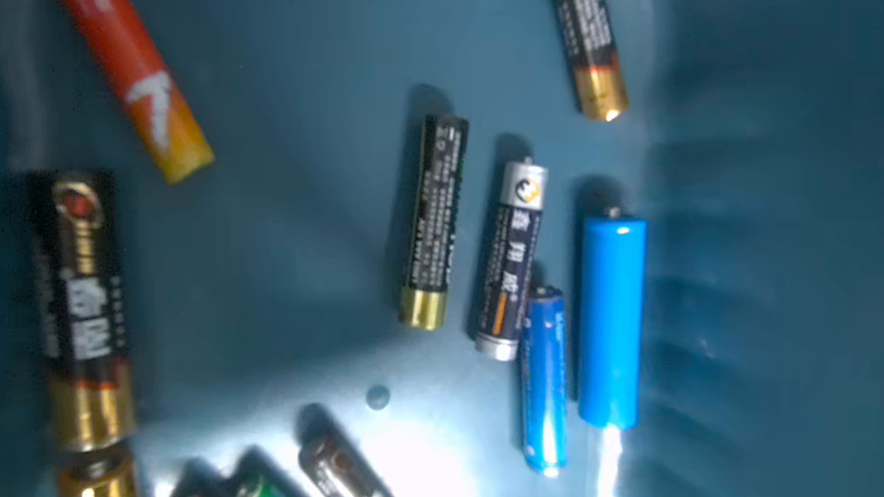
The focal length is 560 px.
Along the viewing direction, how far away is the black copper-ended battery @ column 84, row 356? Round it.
4 in

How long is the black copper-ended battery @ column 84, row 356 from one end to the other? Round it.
2 in

